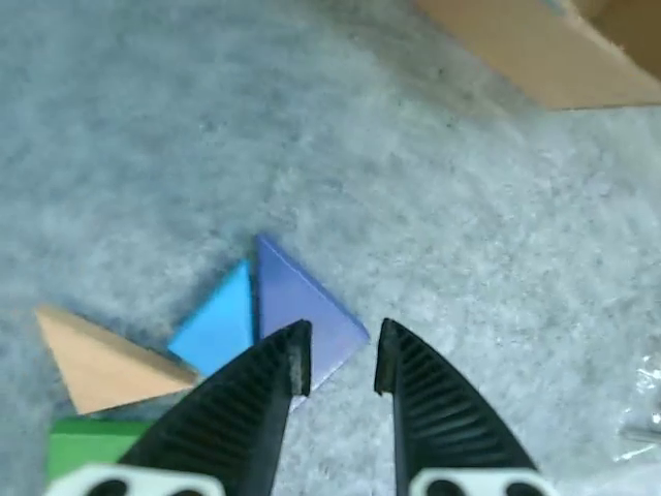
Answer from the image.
Distance from camera to the purple triangle at <305, 300>: does it exceed 7 cm?
Yep.
How far from the camera would you say the light blue triangle at <217, 326> is?
13.8 cm.
I need to know: is the spot at pixel <205, 164> nearer the camera than the spot at pixel <593, 194> is?
Yep.
Looking at this photo, what's the depth of the spot at pixel <195, 332>?
13.8 cm.
depth of the spot at pixel <557, 440> relative to the spot at pixel <422, 41>, how much more
4.2 cm.
